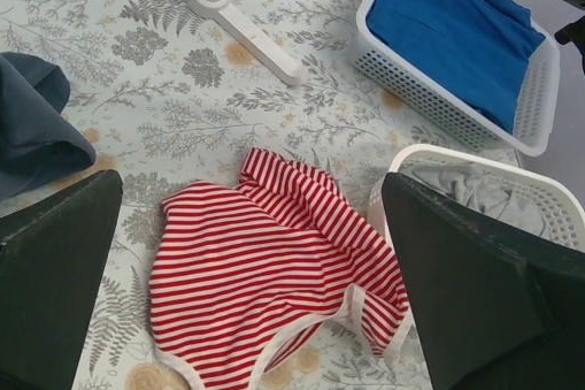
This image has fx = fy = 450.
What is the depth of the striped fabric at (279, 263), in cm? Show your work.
Actual span ≈ 25.9 cm
Edges: (151, 308), (376, 231)
Span in pixels = √((376 - 151)² + (308 - 231)²) = 238 px
Distance from the camera = focal length × actual span / span in pixels = 450 × 25.9 / 238 = 49.0 cm
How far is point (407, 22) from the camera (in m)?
0.690
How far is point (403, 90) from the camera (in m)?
0.697
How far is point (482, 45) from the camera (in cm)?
73.2
